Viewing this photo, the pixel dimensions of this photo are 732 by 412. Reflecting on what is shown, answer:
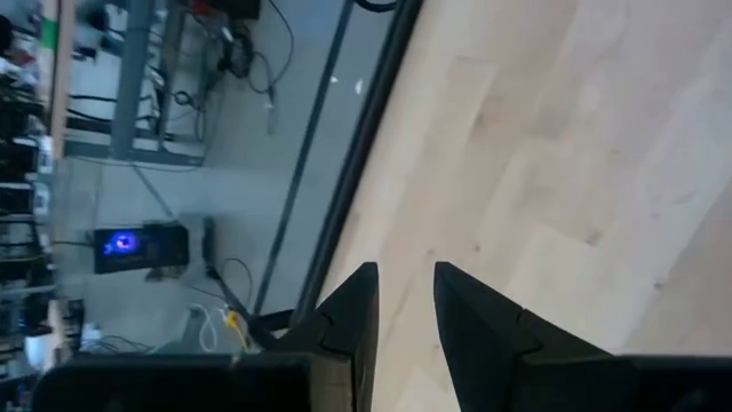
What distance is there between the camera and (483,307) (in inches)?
2.99

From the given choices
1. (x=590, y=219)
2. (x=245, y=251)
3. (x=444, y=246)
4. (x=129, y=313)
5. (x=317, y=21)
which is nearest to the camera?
(x=590, y=219)

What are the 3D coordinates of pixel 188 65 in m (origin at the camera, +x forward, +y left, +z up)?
(2.687, 1.324, 1.053)

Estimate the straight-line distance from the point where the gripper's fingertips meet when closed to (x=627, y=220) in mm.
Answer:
248

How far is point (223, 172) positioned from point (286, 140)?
0.752 metres

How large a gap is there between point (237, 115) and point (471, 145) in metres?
2.362

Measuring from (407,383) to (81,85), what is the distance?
116.06 inches

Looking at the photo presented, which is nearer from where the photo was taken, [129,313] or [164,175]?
[164,175]

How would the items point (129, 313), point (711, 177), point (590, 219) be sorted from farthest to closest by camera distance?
point (129, 313)
point (590, 219)
point (711, 177)

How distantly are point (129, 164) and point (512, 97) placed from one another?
316.6 cm

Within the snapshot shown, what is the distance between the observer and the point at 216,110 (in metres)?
2.635

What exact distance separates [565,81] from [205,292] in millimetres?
2962

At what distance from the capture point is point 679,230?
255 mm

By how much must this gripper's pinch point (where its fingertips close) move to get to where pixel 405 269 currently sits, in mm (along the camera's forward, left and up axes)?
(304, -30, -47)

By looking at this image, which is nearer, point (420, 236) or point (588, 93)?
point (588, 93)

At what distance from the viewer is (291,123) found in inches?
80.25

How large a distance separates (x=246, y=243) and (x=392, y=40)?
2.180 meters

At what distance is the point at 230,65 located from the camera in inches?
98.27

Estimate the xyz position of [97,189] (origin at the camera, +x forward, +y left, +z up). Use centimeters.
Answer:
(292.0, 216.3, 16.3)

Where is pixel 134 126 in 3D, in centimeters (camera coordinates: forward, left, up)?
(261.7, 167.4, 59.4)

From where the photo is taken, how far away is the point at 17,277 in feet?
8.829

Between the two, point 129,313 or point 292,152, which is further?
point 129,313

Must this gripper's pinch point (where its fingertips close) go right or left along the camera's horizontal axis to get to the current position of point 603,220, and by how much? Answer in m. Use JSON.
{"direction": "right", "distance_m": 0.172}

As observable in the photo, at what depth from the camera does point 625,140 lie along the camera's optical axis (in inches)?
10.88

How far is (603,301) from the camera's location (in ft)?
0.939

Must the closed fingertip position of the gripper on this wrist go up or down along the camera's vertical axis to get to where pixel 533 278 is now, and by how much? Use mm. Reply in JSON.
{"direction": "down", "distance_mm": 41}

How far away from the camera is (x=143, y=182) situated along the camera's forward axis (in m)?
2.840
